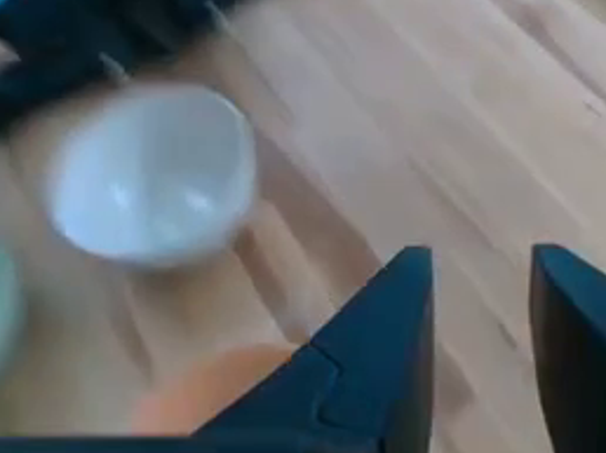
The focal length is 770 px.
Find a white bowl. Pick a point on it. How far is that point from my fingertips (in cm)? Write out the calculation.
Where the fingertips would meet: at (490, 280), depth ≈ 10.9 cm
White bowl: at (156, 167), depth ≈ 61.4 cm
Ahead = object depth - fingertip depth = 61.4 - 10.9 = 50.5 cm
Right of the fingertips ≈ -22.0 cm
Down from the fingertips ≈ -0.4 cm
Straight-line distance = sqrt(ahead^2 + right^2 + down^2) = sqrt(50.5^2 + (-22.0)^2 + (-0.4)^2) = 55.1 cm
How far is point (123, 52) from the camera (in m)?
0.718
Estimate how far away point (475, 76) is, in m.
0.665
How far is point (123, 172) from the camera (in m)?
0.602
